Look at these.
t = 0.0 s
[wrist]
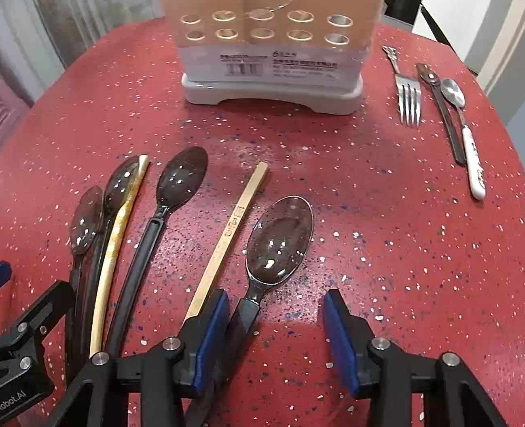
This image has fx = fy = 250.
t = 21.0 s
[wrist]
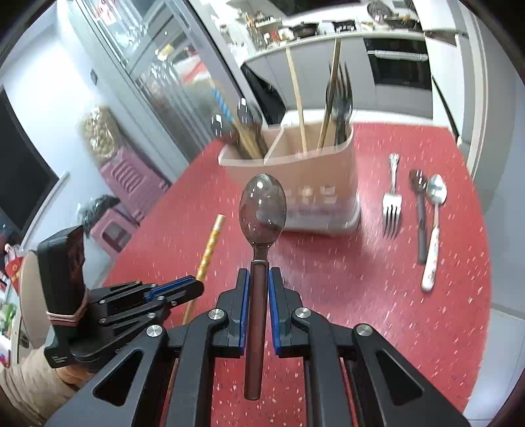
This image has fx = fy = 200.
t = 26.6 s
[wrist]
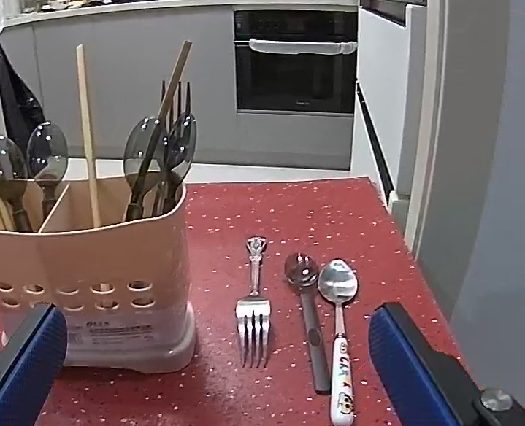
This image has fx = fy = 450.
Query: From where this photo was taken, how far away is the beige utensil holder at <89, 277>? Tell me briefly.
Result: Along the camera's viewing axis, the beige utensil holder at <89, 277> is 0.268 meters out.
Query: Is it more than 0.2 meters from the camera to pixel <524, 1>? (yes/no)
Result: yes
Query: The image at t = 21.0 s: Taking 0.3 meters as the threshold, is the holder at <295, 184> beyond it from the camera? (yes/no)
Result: no
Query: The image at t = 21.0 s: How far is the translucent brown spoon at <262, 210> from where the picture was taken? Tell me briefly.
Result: The translucent brown spoon at <262, 210> appears at a camera distance of 0.133 meters.
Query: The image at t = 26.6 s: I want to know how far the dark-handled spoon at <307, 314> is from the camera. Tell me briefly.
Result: From where the picture was taken, the dark-handled spoon at <307, 314> is about 0.372 meters away.
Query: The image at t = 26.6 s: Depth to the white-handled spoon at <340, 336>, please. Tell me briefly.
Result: The camera is separated from the white-handled spoon at <340, 336> by 0.342 meters.
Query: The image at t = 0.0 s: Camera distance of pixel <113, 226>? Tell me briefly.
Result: Seen from the camera, pixel <113, 226> lies at a depth of 0.143 meters.
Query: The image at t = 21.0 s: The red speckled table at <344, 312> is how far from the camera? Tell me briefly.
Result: Looking through the camera, the red speckled table at <344, 312> is about 0.193 meters away.
